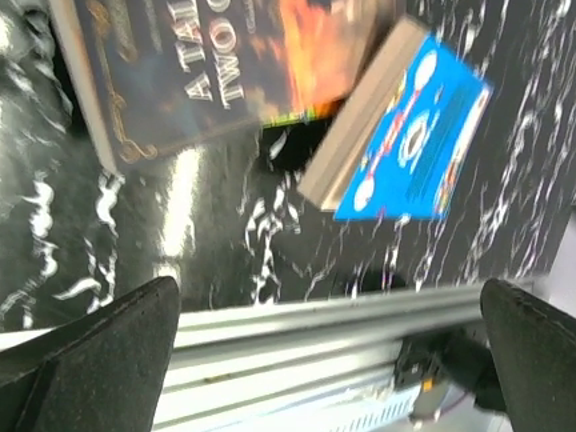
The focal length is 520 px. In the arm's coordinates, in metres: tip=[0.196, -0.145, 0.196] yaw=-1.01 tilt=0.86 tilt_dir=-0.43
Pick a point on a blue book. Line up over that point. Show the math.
Blue book: at (408, 159)
Where the gripper would land: (117, 160)
Gap right in the image ≈ 0.213 m
Gap up in the image ≈ -0.046 m
Image right, in the arm's axes = (cos(yaw), sin(yaw)) = (cos(-1.01), sin(-1.01)) = (0.532, -0.847)
Image up, in the arm's axes = (-sin(yaw), cos(yaw)) = (0.847, 0.532)
Move = gap right × image right + gap up × image up = 0.213 × (0.532, -0.847) + (-0.046) × (0.847, 0.532) = (0.074, -0.205) m
Target = tip + move = (0.196, -0.145) + (0.074, -0.205) = (0.270, -0.350) m
Distance to move = √(0.074² + (-0.205)²) = 0.218 m
Already lined up (within 0.02 m)? 0.218 ≥ 0.02, so no
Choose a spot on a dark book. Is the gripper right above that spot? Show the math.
Dark book: at (215, 14)
Where the gripper would land: (117, 160)
Gap right in the image ≈ 0.057 m
Gap up in the image ≈ 0.064 m
Image right, in the arm's axes = (cos(yaw), sin(yaw)) = (cos(-1.01), sin(-1.01)) = (0.532, -0.847)
Image up, in the arm's axes = (-sin(yaw), cos(yaw)) = (0.847, 0.532)
Move = gap right × image right + gap up × image up = 0.057 × (0.532, -0.847) + 0.064 × (0.847, 0.532) = (0.085, -0.014) m
Target = tip + move = (0.196, -0.145) + (0.085, -0.014) = (0.281, -0.159) m
Distance to move = √(0.085² + (-0.014)²) = 0.086 m
Lined up (within 0.02 m)? 0.086 ≥ 0.02, so no
